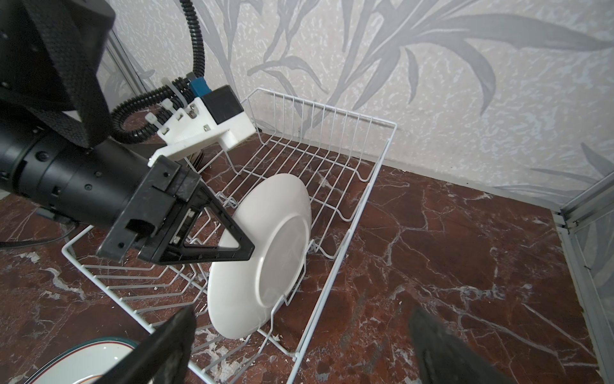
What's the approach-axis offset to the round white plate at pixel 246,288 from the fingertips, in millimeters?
100 mm

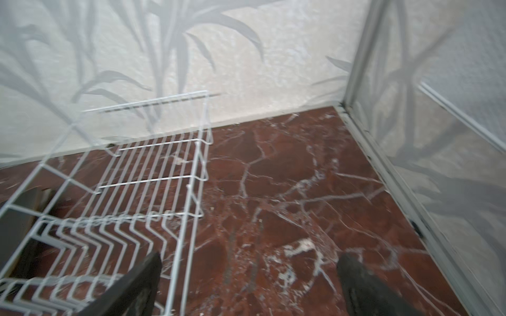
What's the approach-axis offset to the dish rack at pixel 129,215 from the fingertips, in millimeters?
233 mm

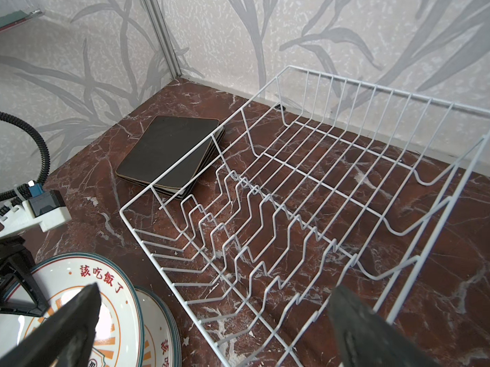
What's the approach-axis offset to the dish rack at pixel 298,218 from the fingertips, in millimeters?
245 mm

